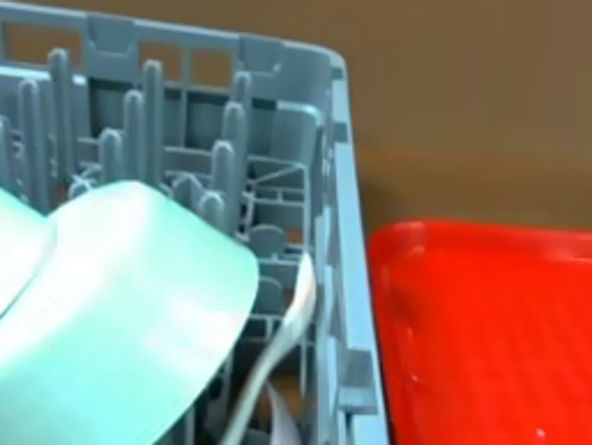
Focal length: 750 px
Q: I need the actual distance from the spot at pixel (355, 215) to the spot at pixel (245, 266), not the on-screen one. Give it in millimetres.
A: around 61 millimetres
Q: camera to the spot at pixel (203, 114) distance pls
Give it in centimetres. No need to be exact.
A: around 53 centimetres
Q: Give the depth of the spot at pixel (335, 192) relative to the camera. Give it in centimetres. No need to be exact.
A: around 33 centimetres
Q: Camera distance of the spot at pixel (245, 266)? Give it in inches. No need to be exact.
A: around 10 inches
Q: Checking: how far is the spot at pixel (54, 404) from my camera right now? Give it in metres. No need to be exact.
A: around 0.22 metres
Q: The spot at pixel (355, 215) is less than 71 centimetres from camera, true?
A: yes
